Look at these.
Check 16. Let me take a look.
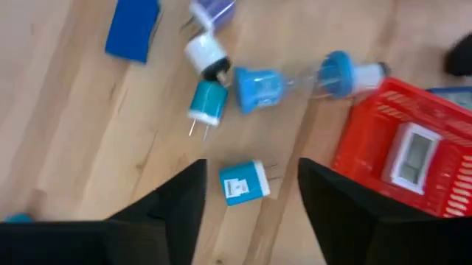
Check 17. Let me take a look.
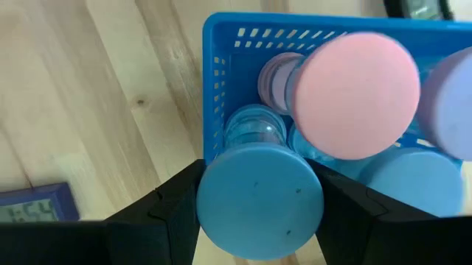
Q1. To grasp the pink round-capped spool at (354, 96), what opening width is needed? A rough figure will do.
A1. 44mm

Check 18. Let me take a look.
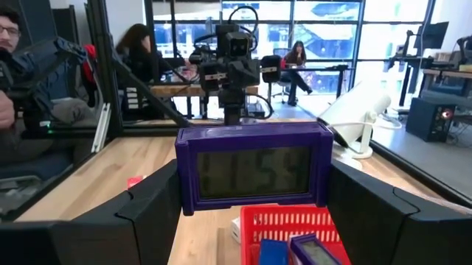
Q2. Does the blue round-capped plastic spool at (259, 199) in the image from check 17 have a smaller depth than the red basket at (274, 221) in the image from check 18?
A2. yes

